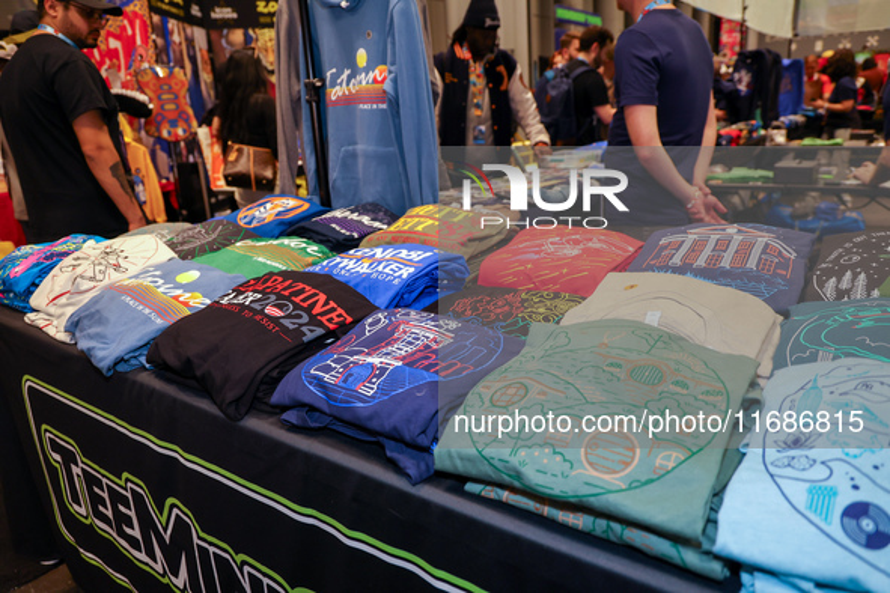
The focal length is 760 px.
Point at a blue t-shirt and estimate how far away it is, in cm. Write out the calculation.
Pixel: (395, 381)
Edges: (271, 402), (521, 345)
Apparent size = sqrt((521 - 271)**2 + (402 - 345)**2) = 256 px
Physical size ~ 36.7 cm
Depth = focal length * physical size / apparent size = 760 * 36.7 / 256 = 109.0 cm
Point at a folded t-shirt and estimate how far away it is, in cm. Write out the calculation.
Pixel: (606, 422)
Edges: (449, 422), (729, 419)
Apparent size = sqrt((729 - 449)**2 + (422 - 419)**2) = 280 px
Physical size ~ 34.7 cm
Depth = focal length * physical size / apparent size = 760 * 34.7 / 280 = 94.2 cm
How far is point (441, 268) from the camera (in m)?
1.449
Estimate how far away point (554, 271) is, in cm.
142.0
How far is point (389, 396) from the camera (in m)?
1.037
